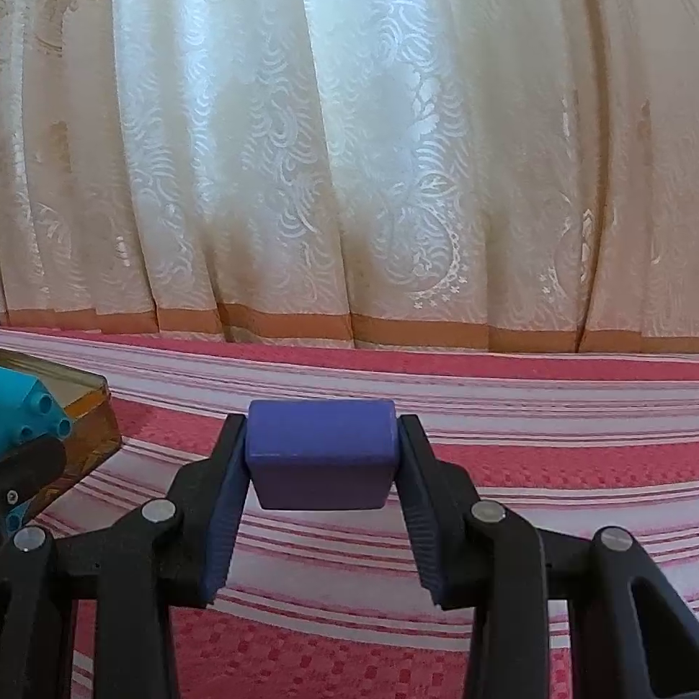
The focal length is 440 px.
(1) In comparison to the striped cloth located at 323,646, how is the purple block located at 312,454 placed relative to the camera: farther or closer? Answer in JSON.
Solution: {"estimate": "closer"}
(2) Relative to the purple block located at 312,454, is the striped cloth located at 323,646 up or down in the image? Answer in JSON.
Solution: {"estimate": "down"}
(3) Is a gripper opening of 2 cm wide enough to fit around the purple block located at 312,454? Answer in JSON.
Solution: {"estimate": false}
